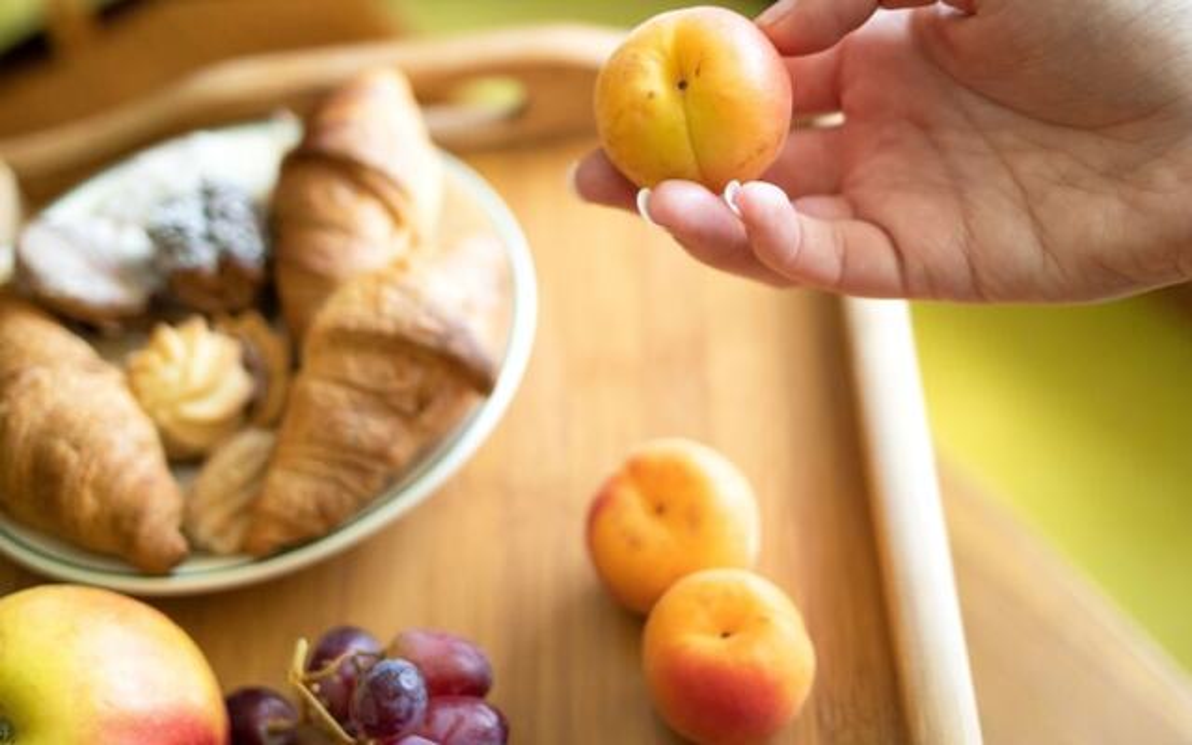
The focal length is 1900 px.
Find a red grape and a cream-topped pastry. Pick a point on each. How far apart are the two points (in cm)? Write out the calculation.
Red grape: pixel (446, 662), depth ≈ 47.3 cm
Cream-topped pastry: pixel (190, 386), depth ≈ 53.6 cm
Offset in the image plane ≈ 10.3 cm
Depth offset = 53.6 - 47.3 = 6.3 cm
Straight-line distance = √(offset in the image plane² + depth offset²) = √(10.3² + 6.3²) = 12.1 cm
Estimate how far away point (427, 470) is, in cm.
53.1
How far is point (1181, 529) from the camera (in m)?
0.672
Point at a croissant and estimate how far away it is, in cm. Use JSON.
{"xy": [379, 392], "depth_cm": 52.7}
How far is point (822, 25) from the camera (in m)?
0.495
